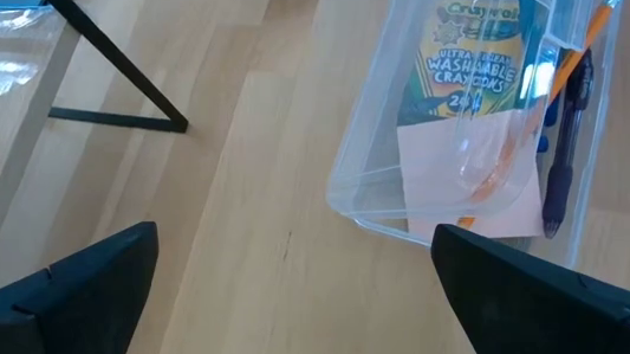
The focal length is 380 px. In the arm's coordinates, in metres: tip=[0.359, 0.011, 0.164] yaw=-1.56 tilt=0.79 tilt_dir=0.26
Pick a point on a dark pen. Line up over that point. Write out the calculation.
Dark pen: pixel (562, 141)
Where the gripper would land: (333, 304)
Error right in the picture: about 0.154 m
Error up in the picture: about 0.093 m
Picture right, in the arm's axes = (cos(yaw), sin(yaw)) = (cos(-1.56), sin(-1.56)) = (0.011, -1.000)
Picture up, in the arm's axes = (-sin(yaw), cos(yaw)) = (1.000, 0.011)
Move = error right * picture right + error up * picture up = 0.154 * (0.011, -1.000) + 0.093 * (1.000, 0.011) = (0.095, -0.153) m
New position = tip + move = (0.359, 0.011) + (0.095, -0.153) = (0.454, -0.142) m
Distance to move = sqrt(0.095^2 + (-0.153)^2) = 0.180 m
Lined up before the move (within 0.02 m)? 0.180 >= 0.02, so no
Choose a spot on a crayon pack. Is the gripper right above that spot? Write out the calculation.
Crayon pack: pixel (468, 64)
Where the gripper would land: (333, 304)
Error right in the picture: about 0.108 m
Error up in the picture: about 0.153 m
Picture right, in the arm's axes = (cos(yaw), sin(yaw)) = (cos(-1.56), sin(-1.56)) = (0.011, -1.000)
Picture up, in the arm's axes = (-sin(yaw), cos(yaw)) = (1.000, 0.011)
Move = error right * picture right + error up * picture up = 0.108 * (0.011, -1.000) + 0.153 * (1.000, 0.011) = (0.154, -0.106) m
New position = tip + move = (0.359, 0.011) + (0.154, -0.106) = (0.513, -0.095) m
Distance to move = sqrt(0.154^2 + (-0.106)^2) = 0.187 m
Lined up (within 0.02 m)? 0.187 >= 0.02, so no
